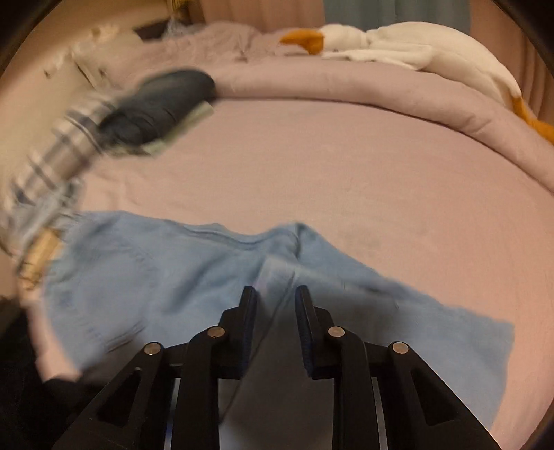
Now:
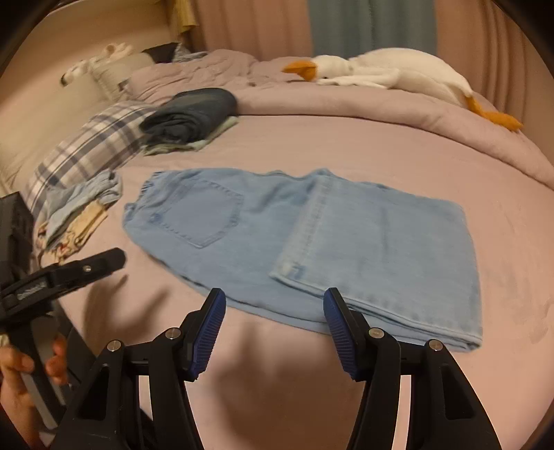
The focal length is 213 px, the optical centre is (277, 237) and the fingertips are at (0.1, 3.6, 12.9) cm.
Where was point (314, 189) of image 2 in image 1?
[262, 276]
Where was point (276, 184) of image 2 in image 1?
[207, 257]
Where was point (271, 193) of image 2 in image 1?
[194, 278]
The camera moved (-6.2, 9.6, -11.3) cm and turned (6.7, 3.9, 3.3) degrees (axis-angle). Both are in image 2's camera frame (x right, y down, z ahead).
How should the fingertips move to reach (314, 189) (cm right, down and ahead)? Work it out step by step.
Match in image 1: (262, 276)
Lens distortion: small
Corrected for the turn = (262, 276) rotated by (-6.7, -3.9, -3.3) degrees = (250, 304)
Shift in y = 304 − 189 = 115 px
Pixels from centre = 304 − 237 = 67 px
Depth = (focal length × move down − pixels from centre × move ahead) / shift = (213 × 9.6 − 67 × (-11.3)) / 115 = (2044.8 − (-757.1)) / 115 = 2801.9 / 115 = 24.4 cm
Right of the camera = (x − centre x) × depth / focal length = (314 − 277) × 24.4 / 213 = 4.2 cm
Down from the camera = (y − centre y) × depth / focal length = (189 − 237) × 24.4 / 213 = -5.5 cm
From the fingertips = (right, down, depth) − fingertips = (4.2, -5.5, 24.4) − (0.1, 3.6, 12.9) = (4.1, -9.1, 11.5) cm
Between the fingers? no
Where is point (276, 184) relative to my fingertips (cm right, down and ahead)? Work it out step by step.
Match in image 1: (207, 257)
Lens distortion: small
Corrected for the turn = (207, 257) rotated by (-6.7, -3.9, -3.3) degrees = (191, 288)
Shift in y = 288 − 184 = 104 px
Pixels from centre = 288 − 237 = 51 px
Depth = (focal length × move down − pixels from centre × move ahead) / shift = (213 × 9.6 − 51 × (-11.3)) / 104 = (2044.8 − (-576.3)) / 104 = 2621.1 / 104 = 25.2 cm
Right of the camera ≈ -0.2 cm
Down from the camera ≈ -6.5 cm
From the fingertips = (right, down, depth) − fingertips = (-0.2, -6.5, 25.2) − (0.1, 3.6, 12.9) = (-0.3, -10.1, 12.3) cm
Between the fingers? no
